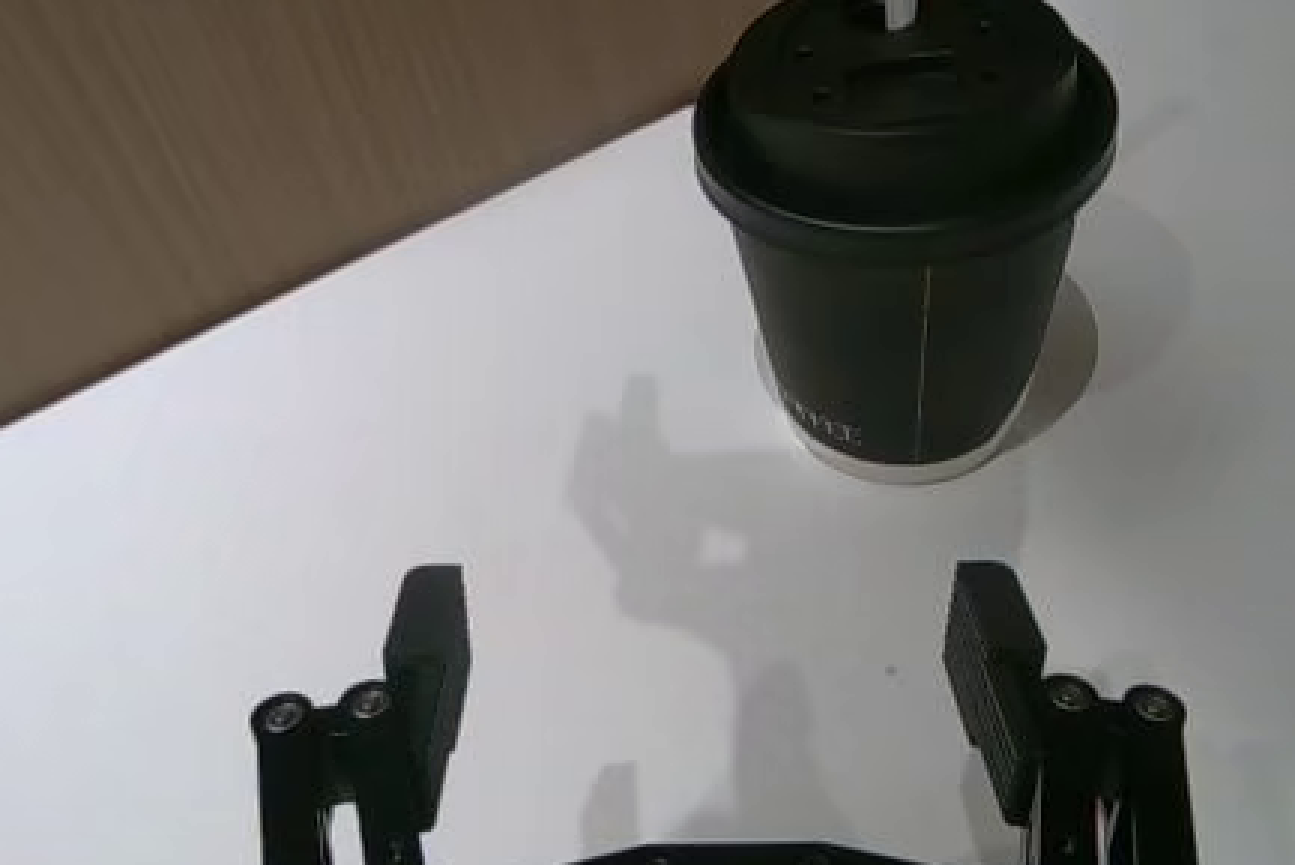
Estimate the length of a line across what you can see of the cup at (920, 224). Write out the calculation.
True size ≈ 9.0 cm
Edges: (695, 141), (1060, 276)
Size in the image = √((1060 - 695)² + (276 - 141)²) = 389 px
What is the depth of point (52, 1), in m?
0.304
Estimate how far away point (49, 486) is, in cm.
34.1
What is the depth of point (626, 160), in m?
0.416
